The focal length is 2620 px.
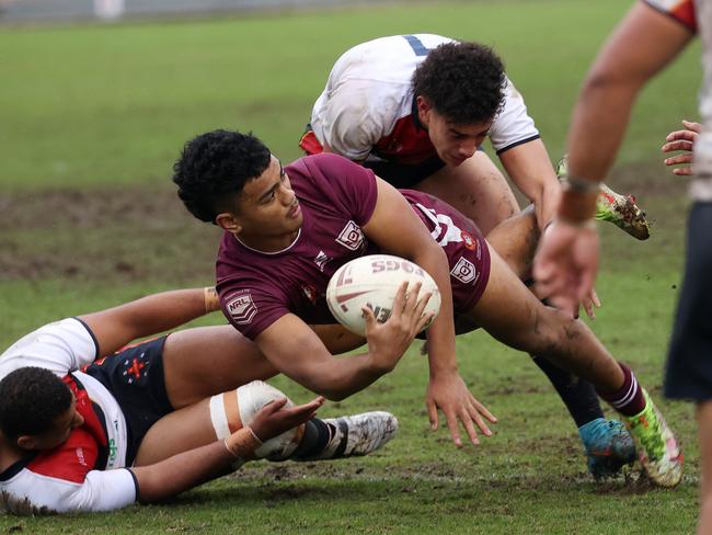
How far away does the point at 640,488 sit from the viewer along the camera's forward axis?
11453 mm

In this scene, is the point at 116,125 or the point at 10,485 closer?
the point at 10,485

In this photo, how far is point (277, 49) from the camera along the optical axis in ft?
196

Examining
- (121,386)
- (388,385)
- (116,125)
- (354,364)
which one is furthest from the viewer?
(116,125)

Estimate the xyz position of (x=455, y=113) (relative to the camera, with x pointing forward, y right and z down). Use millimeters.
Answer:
(11664, 441, -684)

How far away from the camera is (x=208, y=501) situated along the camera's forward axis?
11.6 meters

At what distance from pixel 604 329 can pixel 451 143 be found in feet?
21.5

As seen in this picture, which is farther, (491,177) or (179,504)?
(491,177)

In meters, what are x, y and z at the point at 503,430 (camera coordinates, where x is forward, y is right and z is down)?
(13.81, 0.78, 0.86)

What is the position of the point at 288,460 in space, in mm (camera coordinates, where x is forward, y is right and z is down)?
(13273, -341, 978)

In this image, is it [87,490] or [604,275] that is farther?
[604,275]

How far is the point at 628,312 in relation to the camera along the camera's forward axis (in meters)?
19.1

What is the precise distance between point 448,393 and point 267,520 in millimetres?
1163

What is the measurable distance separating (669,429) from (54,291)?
396 inches

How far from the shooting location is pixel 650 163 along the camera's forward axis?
99.5 ft

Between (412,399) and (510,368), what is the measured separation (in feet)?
5.02

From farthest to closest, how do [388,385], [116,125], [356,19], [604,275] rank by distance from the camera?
1. [356,19]
2. [116,125]
3. [604,275]
4. [388,385]

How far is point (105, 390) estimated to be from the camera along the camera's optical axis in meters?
11.9

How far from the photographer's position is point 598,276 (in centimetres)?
2158

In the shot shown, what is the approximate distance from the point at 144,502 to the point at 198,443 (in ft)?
1.42

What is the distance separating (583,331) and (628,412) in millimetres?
532

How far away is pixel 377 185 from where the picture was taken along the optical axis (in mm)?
10844

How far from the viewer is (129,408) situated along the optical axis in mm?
11844
